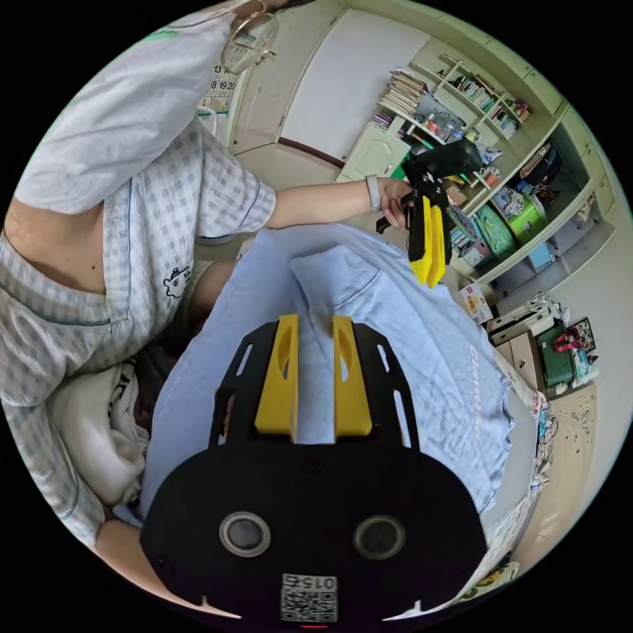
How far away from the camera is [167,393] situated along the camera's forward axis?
18.1 cm

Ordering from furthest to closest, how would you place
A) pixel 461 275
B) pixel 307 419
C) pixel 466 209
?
pixel 461 275 → pixel 466 209 → pixel 307 419

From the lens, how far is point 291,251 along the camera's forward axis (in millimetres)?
318

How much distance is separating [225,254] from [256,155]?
1.919 meters

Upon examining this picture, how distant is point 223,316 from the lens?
9.70 inches

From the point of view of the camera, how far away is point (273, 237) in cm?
32.9

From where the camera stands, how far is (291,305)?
27.0cm

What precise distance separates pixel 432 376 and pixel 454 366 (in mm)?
108

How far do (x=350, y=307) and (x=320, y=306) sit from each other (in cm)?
5.1

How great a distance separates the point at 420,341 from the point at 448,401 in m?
0.145

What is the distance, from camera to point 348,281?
314 mm

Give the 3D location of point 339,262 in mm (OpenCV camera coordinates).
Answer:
(45, -101, 316)

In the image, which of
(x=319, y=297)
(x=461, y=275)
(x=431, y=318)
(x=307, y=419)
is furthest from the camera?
(x=461, y=275)

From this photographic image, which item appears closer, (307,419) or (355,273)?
(307,419)

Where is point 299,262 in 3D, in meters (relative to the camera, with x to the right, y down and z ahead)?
(-0.026, -0.095, 0.302)

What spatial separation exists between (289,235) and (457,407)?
0.513m

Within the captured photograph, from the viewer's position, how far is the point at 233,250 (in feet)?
3.808

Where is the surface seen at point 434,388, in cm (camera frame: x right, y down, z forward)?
(23.4, 13.4, 30.4)

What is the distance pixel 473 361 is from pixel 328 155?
339.6 cm

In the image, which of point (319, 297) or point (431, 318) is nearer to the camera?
point (319, 297)

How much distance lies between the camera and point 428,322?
372 mm

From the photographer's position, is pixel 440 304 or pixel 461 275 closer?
pixel 440 304

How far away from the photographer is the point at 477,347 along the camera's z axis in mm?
463
